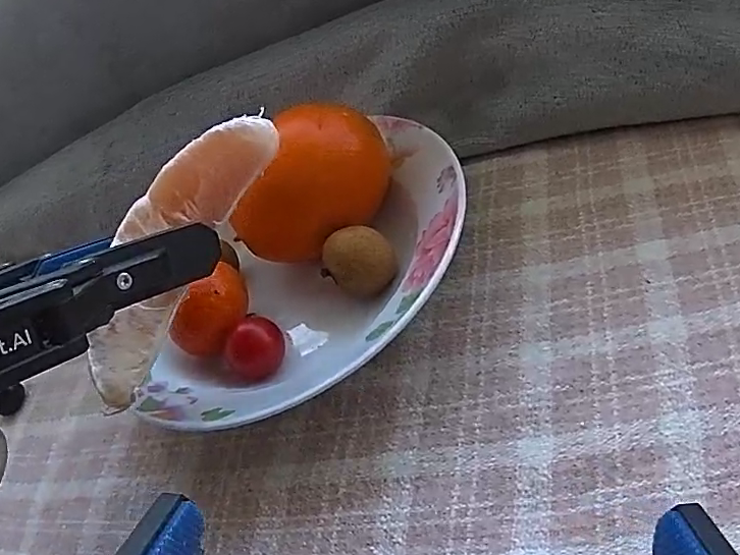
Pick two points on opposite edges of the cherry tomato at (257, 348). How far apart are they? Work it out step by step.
True span ≈ 2.7 cm
Endpoints: (233, 376), (278, 326)
Apparent span = √((278 − 233)² + (376 − 326)²) = 67 px
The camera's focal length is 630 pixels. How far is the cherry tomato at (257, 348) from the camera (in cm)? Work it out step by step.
Distance = focal length × true span / apparent span = 630 × 2.7 / 67 = 25.4 cm
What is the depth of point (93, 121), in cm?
34.9
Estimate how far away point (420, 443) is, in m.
0.214
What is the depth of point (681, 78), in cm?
24.7
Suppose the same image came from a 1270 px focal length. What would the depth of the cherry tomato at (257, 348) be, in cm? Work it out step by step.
Distance = focal length × true span / apparent span = 1270 × 2.7 / 67 = 51.2 cm
